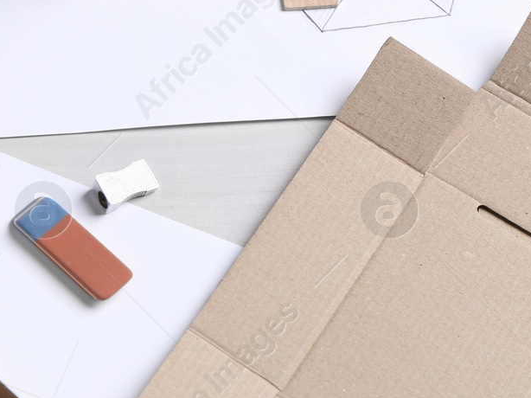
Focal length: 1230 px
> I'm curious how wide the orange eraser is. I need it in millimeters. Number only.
23
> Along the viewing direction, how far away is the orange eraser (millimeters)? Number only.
603
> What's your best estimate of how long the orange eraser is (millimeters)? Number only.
61
